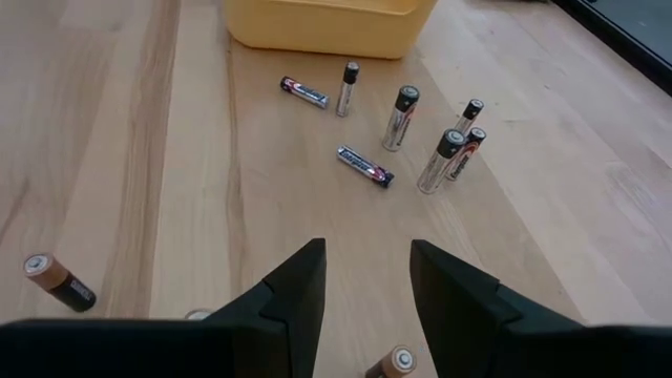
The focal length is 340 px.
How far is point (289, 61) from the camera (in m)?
0.308
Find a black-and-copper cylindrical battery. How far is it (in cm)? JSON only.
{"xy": [47, 273], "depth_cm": 12.8}
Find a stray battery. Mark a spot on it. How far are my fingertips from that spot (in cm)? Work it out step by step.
Where the fingertips would meet: at (372, 248), depth ≈ 10.9 cm
Stray battery: at (290, 85), depth ≈ 27.3 cm
Forward = object depth - fingertip depth = 27.3 - 10.9 = 16.4 cm
Right of the fingertips ≈ -5.0 cm
Down from the fingertips ≈ -10.3 cm
Straight-line distance = sqrt(forward^2 + right^2 + down^2) = sqrt(16.4^2 + (-5.0)^2 + (-10.3)^2) = 20.0 cm
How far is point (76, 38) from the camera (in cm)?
27.9
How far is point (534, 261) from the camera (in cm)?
21.5
